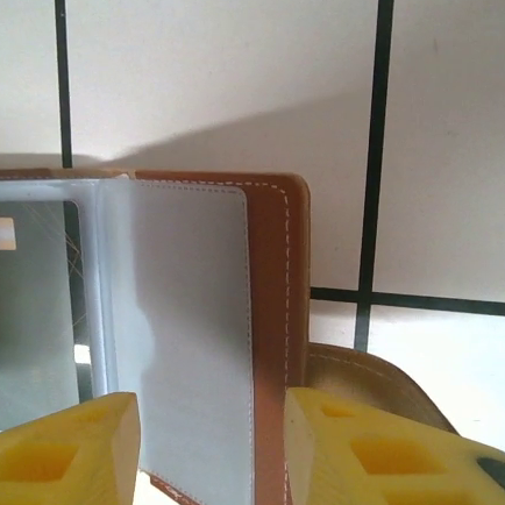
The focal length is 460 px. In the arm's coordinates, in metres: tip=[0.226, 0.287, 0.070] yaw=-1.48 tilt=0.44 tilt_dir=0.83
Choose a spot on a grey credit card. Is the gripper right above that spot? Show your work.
Grey credit card: pixel (11, 255)
Spot straight below the gripper: (265, 326)
Error right in the image ≈ -0.081 m
Error up in the image ≈ 0.024 m
Image right, in the arm's axes = (cos(yaw), sin(yaw)) = (cos(-1.48), sin(-1.48)) = (0.091, -0.996)
Image up, in the arm's axes = (-sin(yaw), cos(yaw)) = (0.996, 0.091)
Move = error right * image right + error up * image up = -0.081 * (0.091, -0.996) + 0.024 * (0.996, 0.091) = (0.017, 0.083) m
New position = tip + move = (0.226, 0.287) + (0.017, 0.083) = (0.243, 0.370) m
Length of the move = sqrt(0.017^2 + 0.083^2) = 0.085 m
Lined up (within 0.02 m)? 0.085 >= 0.02, so no
